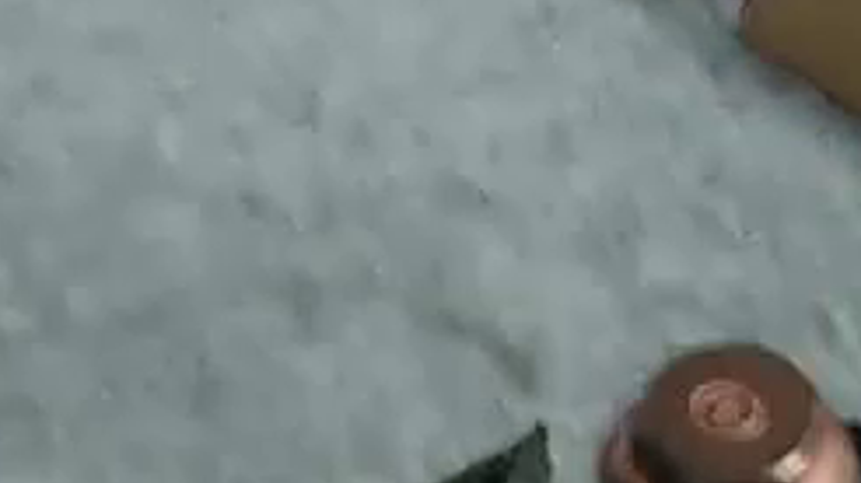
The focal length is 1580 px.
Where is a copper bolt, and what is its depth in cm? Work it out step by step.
Location: (729, 467)
Endpoints: (603, 462), (859, 462)
Size in pixels = 859 - 603 = 256 px
Real size ≈ 1.9 cm
Depth = focal length * real size / size in pixels = 1580 * 1.9 / 256 = 11.7 cm
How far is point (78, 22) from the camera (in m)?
0.299
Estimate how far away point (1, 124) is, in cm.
27.7
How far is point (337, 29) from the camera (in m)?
0.314
